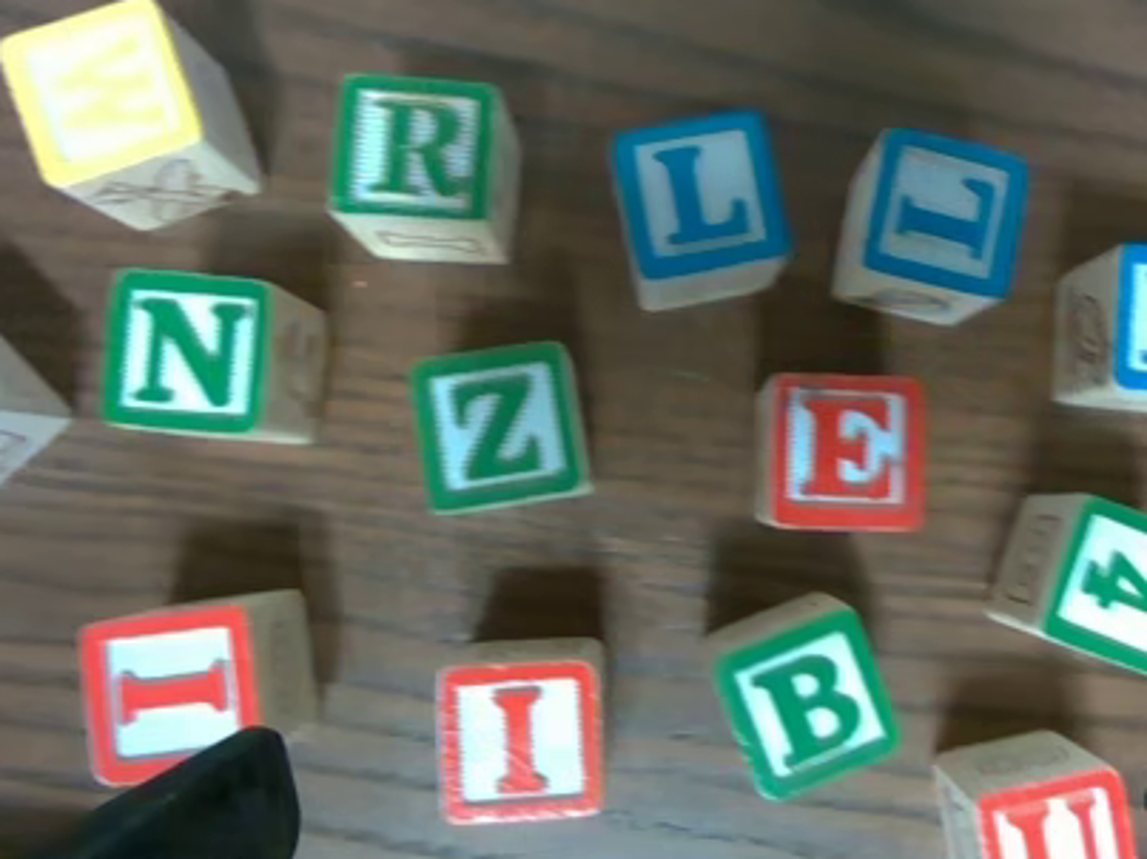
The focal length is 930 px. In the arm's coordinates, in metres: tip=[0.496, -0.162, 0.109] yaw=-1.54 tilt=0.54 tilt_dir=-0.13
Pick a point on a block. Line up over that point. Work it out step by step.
Block: pixel (123, 92)
Where the gripper would land: (661, 645)
Offset right in the picture ≈ -0.105 m
Offset up in the picture ≈ 0.108 m
Picture right, in the arm's axes = (cos(yaw), sin(yaw)) = (cos(-1.54), sin(-1.54)) = (0.031, -1.000)
Picture up, in the arm's axes = (-sin(yaw), cos(yaw)) = (1.000, 0.031)
Move = offset right × picture right + offset up × picture up = -0.105 × (0.031, -1.000) + 0.108 × (1.000, 0.031) = (0.105, 0.108) m
Goal = tip + move = (0.496, -0.162) + (0.105, 0.108) = (0.601, -0.054) m
Length of the move = √(0.105² + 0.108²) = 0.151 m
Already lined up (within 0.02 m)? 0.151 ≥ 0.02, so no
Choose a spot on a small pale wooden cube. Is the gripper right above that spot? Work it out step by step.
Small pale wooden cube: pixel (200, 672)
Where the gripper would land: (661, 645)
Offset right in the picture ≈ -0.086 m
Offset up in the picture ≈ -0.001 m
Picture right, in the arm's axes = (cos(yaw), sin(yaw)) = (cos(-1.54), sin(-1.54)) = (0.031, -1.000)
Picture up, in the arm's axes = (-sin(yaw), cos(yaw)) = (1.000, 0.031)
Move = offset right × picture right + offset up × picture up = -0.086 × (0.031, -1.000) + (-0.001) × (1.000, 0.031) = (-0.004, 0.086) m
Goal = tip + move = (0.496, -0.162) + (-0.004, 0.086) = (0.492, -0.076) m
Length of the move = √((-0.004)² + 0.086²) = 0.086 m
Lined up (within 0.02 m)? 0.086 ≥ 0.02, so no
